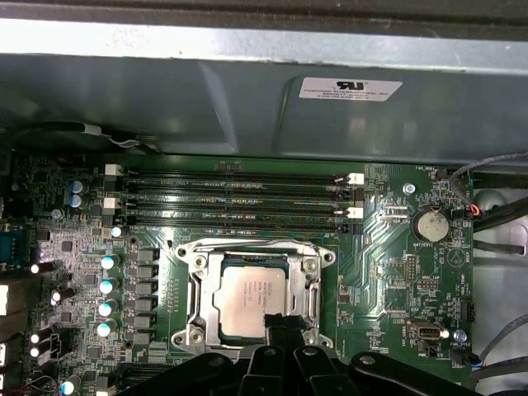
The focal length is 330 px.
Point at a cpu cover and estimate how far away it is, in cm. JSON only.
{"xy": [311, 285], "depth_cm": 20.4}
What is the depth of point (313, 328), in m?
0.203
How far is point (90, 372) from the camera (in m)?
0.205
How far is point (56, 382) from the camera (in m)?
0.204
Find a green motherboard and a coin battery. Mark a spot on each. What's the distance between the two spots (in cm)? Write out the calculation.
Green motherboard: pixel (388, 272), depth ~ 21.1 cm
Coin battery: pixel (428, 223), depth ~ 20.7 cm
Offset in the image plane ~ 4.1 cm
Depth offset = 21.1 - 20.7 = 0.4 cm
Straight-line distance = sqrt(offset in the image plane**2 + depth offset**2) = sqrt(4.1**2 + 0.4**2) = 4.1 cm
